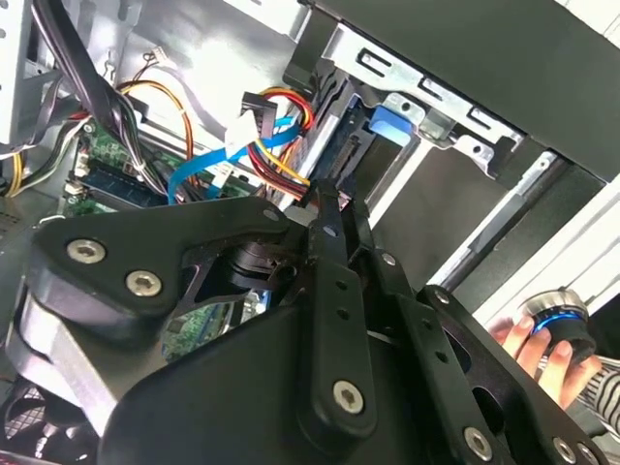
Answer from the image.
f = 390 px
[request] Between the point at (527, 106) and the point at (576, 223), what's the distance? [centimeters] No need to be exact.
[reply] 29 centimeters
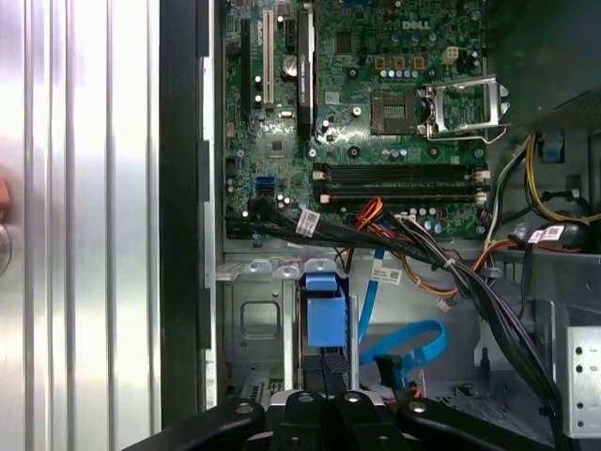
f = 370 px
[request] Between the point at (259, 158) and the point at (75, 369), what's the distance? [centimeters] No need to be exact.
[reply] 27 centimeters
